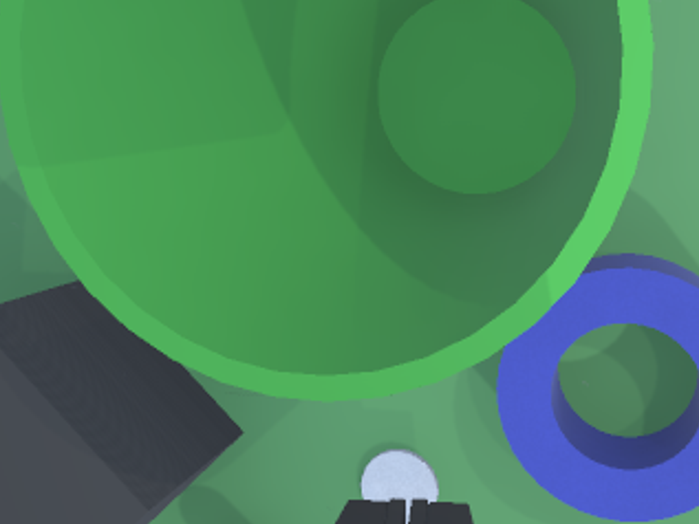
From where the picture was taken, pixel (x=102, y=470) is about nineteen centimetres away.
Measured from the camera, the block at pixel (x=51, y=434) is nineteen centimetres away.
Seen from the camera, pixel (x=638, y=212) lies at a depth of eighteen centimetres.
